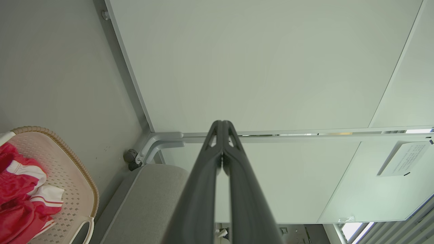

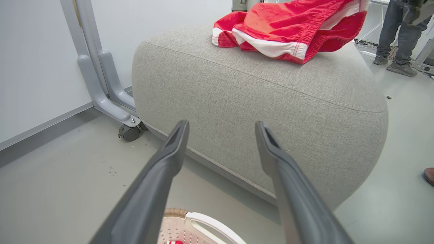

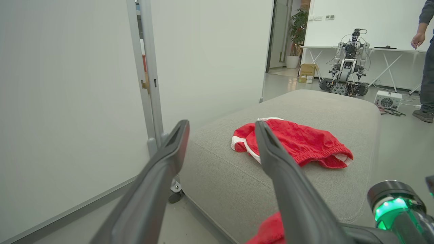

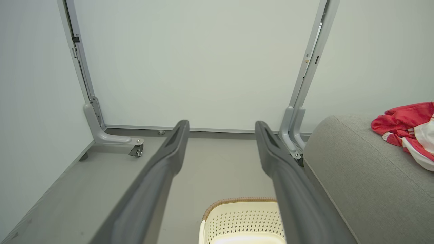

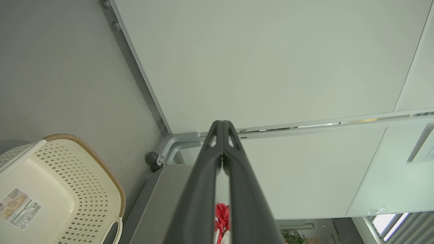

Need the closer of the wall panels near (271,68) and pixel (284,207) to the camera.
the wall panels near (271,68)

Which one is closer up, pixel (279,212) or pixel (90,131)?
It's pixel (90,131).

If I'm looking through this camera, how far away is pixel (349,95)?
The camera is 28.7 inches from pixel (349,95).

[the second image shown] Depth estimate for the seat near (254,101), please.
Looks like 10.6 inches.

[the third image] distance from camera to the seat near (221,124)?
About 24.6 inches.

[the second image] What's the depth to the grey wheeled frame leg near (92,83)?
Estimated at 21.1 inches.

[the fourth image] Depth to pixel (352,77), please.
Maybe 31.5 inches.

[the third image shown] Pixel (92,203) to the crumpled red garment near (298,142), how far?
Around 32.4 inches, point to point.

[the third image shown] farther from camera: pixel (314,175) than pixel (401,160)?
No

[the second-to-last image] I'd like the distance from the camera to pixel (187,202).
Roughly 23.9 inches.

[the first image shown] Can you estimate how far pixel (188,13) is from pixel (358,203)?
Just about 65.8 inches.

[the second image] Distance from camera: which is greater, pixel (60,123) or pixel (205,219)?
Pixel (60,123) sits farther back.

